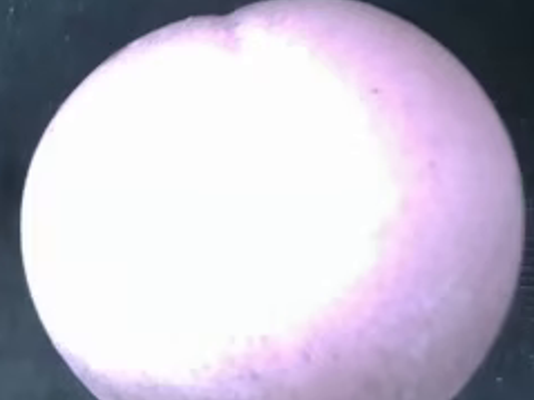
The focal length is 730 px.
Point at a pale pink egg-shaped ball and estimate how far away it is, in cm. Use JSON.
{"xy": [271, 208], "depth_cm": 7.9}
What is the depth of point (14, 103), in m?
0.121
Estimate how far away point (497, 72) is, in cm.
11.2
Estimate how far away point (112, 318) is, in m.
0.088
